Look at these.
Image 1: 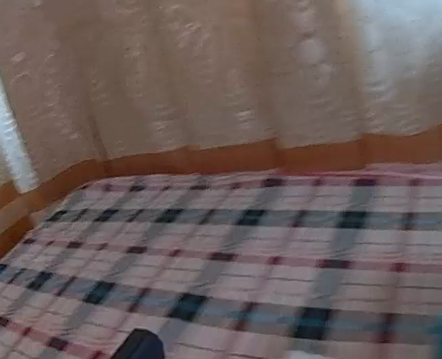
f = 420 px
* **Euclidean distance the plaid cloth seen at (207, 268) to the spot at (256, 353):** 9.1 centimetres
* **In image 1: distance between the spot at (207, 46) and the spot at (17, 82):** 25.5 centimetres
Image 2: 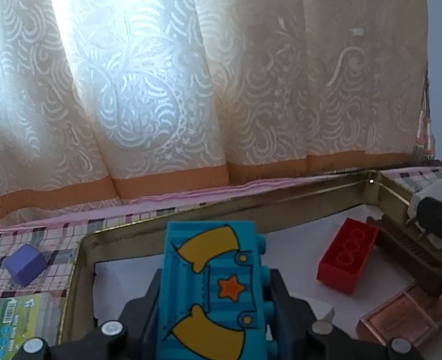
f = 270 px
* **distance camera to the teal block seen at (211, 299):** 8.9 centimetres
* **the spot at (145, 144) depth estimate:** 29.6 centimetres
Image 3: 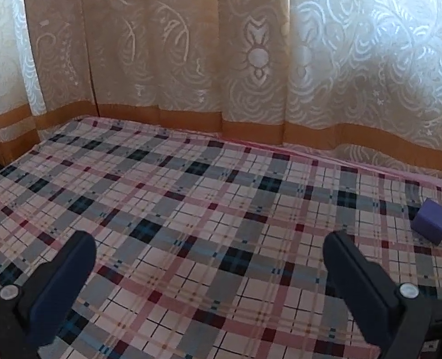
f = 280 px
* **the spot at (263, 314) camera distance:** 16.8 centimetres
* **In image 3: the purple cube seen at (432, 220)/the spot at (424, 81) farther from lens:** the spot at (424, 81)
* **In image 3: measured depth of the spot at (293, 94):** 29.9 centimetres
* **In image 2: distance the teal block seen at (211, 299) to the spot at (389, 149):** 38.5 centimetres
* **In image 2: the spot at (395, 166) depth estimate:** 36.0 centimetres
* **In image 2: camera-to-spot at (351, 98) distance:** 30.2 centimetres
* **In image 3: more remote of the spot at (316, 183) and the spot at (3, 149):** the spot at (3, 149)
